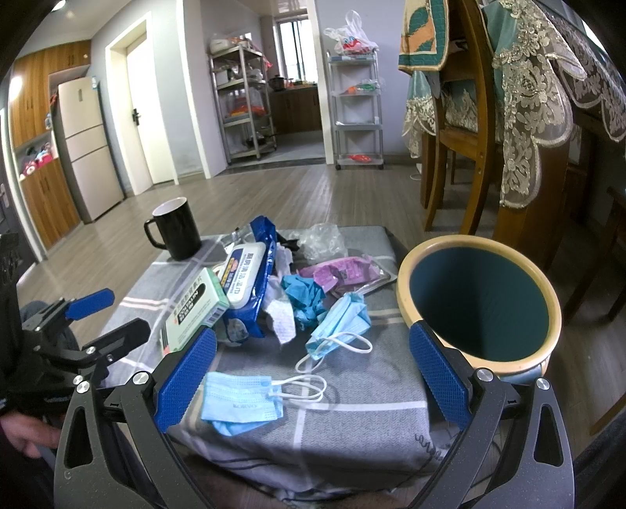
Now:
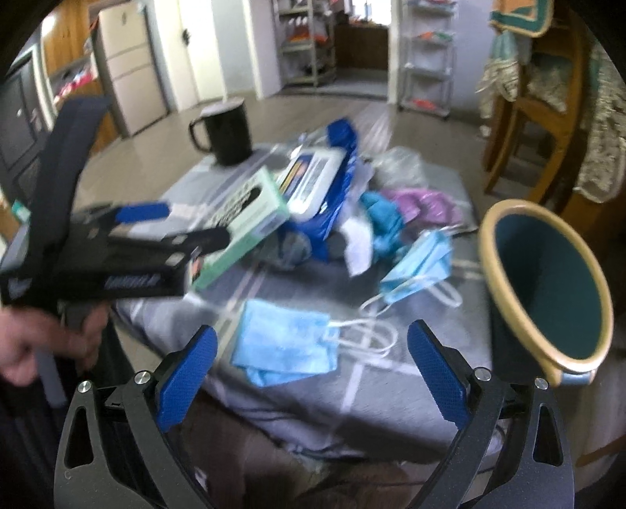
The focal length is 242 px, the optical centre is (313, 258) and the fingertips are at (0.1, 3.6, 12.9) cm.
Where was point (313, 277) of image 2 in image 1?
[258, 349]
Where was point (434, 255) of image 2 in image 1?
[349, 314]
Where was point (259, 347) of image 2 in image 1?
[221, 406]
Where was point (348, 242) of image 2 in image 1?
[274, 320]
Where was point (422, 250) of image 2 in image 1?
[337, 313]
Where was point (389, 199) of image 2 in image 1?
[306, 277]
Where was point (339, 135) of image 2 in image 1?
[260, 231]
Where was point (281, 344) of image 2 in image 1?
[237, 402]
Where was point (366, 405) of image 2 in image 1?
[313, 440]
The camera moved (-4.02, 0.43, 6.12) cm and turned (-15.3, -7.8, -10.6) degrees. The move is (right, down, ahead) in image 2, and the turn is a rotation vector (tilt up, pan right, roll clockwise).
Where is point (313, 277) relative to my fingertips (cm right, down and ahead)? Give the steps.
In image 1: (258, 349)
Lens distortion: too large to triangulate
Depth ~ 24.0 cm
Right of the camera = (x - centre x) * depth / focal length = (313 - 313) * 24.0 / 242 = 0.0 cm
Down from the camera = (y - centre y) * depth / focal length = (277 - 258) * 24.0 / 242 = 1.9 cm
Offset = (right, down, depth) - fingertips = (0.0, 1.9, 24.0) - (0.1, 3.6, 12.9) = (-0.1, -1.7, 11.1) cm
Between the fingers? no
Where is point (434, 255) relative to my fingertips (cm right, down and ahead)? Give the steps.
In image 1: (349, 314)
Lens distortion: too large to triangulate
Depth ~ 19.7 cm
Right of the camera ~ 10.8 cm
Down from the camera ~ -0.3 cm
Offset = (right, down, depth) - fingertips = (10.8, -0.3, 19.7) - (0.1, 3.6, 12.9) = (10.7, -3.9, 6.8) cm
Between the fingers? no
